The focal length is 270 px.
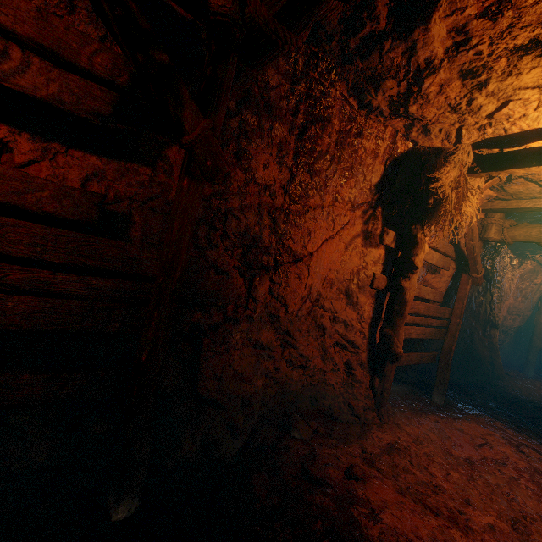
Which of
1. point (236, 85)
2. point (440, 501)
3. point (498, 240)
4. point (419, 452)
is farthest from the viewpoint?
point (498, 240)

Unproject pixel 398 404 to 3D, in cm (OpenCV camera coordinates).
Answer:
(254, 266, 539)

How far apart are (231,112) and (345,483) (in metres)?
3.99

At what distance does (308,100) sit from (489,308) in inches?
344

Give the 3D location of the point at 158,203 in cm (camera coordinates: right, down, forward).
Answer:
(-99, -60, 240)

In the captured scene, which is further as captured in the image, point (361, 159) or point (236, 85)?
point (361, 159)

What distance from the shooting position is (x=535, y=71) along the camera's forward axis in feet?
8.57

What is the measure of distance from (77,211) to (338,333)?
3.71 metres

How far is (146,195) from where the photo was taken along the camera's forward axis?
233cm

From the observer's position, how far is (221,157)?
6.57ft

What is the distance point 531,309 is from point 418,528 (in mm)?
13279

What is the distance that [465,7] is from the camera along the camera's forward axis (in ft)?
6.93

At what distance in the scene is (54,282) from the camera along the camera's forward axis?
1886 mm

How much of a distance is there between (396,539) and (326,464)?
95cm

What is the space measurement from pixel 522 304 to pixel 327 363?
1137 cm

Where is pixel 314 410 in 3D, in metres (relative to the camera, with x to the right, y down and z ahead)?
(0.69, 2.20, 4.28)

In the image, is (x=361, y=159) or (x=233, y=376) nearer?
(x=233, y=376)

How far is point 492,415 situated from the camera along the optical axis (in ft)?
19.9

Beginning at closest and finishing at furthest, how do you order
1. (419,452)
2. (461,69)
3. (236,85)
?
1. (236,85)
2. (461,69)
3. (419,452)

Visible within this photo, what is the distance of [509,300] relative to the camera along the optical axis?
10.2m

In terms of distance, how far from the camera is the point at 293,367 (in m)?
4.04

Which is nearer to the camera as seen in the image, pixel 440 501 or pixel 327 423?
pixel 440 501

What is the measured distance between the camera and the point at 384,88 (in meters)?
3.22
